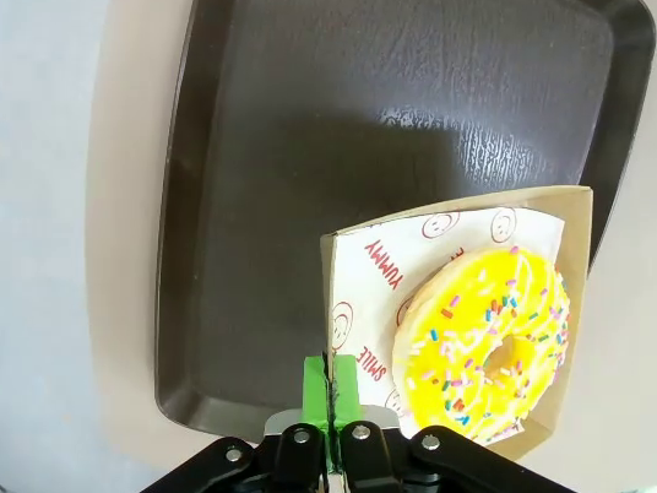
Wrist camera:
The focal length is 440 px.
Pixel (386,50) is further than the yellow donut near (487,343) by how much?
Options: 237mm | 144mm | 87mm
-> 87mm
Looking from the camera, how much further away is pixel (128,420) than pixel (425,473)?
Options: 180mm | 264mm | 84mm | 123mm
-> 264mm
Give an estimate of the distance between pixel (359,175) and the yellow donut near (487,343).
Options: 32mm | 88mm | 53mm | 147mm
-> 147mm
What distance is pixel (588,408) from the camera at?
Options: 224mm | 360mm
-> 360mm
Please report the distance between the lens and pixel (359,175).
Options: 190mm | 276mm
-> 276mm
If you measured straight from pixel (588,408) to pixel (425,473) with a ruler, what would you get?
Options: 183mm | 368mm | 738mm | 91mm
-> 368mm
